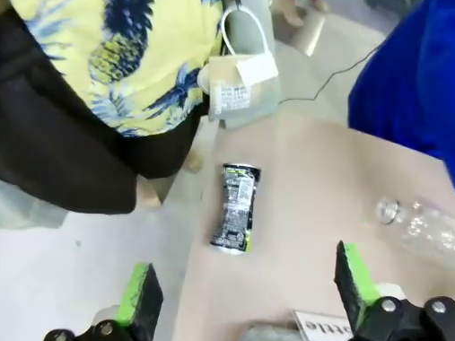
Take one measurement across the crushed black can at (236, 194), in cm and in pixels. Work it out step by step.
True size ~ 10.7 cm
Edge pixels: (229, 252), (241, 164)
Size in pixels = sqrt((241 - 229)**2 + (252 - 164)**2) = 89 px
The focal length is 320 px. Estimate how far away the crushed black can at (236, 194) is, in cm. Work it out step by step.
Distance from the camera = focal length * true size / size in pixels = 320 * 10.7 / 89 = 38.5 cm
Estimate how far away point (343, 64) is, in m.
1.464
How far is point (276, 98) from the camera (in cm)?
44.3
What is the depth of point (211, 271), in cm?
41.6
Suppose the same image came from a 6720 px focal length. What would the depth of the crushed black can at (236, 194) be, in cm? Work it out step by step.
Distance from the camera = focal length * true size / size in pixels = 6720 * 10.7 / 89 = 807.9 cm
